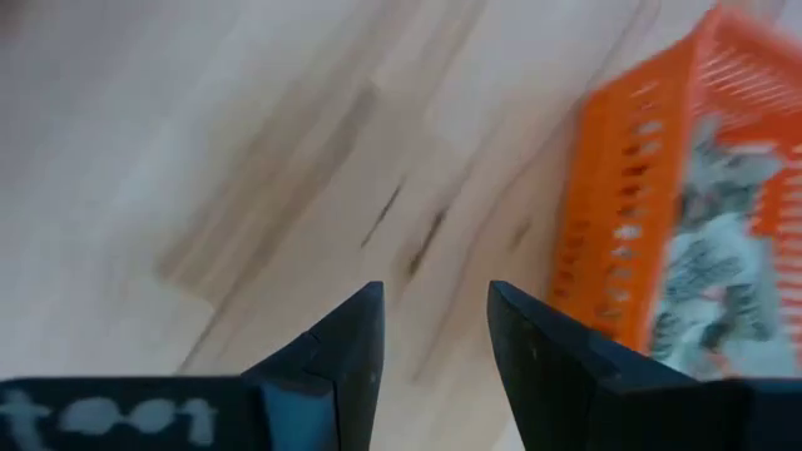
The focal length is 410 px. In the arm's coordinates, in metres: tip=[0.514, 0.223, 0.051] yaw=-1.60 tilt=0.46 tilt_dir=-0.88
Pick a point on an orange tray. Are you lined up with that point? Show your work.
Orange tray: at (728, 73)
Spot straight below the gripper: (389, 275)
Error right in the image ≈ 0.116 m
Error up in the image ≈ 0.074 m
Image right, in the arm's axes = (cos(yaw), sin(yaw)) = (cos(-1.60), sin(-1.60)) = (-0.029, -1.000)
Image up, in the arm's axes = (-sin(yaw), cos(yaw)) = (1.000, -0.029)
Move = error right × image right + error up × image up = 0.116 × (-0.029, -1.000) + 0.074 × (1.000, -0.029) = (0.071, -0.118) m
Goal = tip + move = (0.514, 0.223) + (0.071, -0.118) = (0.585, 0.105) m
Distance to move = √(0.071² + (-0.118)²) = 0.138 m
Lined up (within 0.02 m)? 0.138 ≥ 0.02, so no
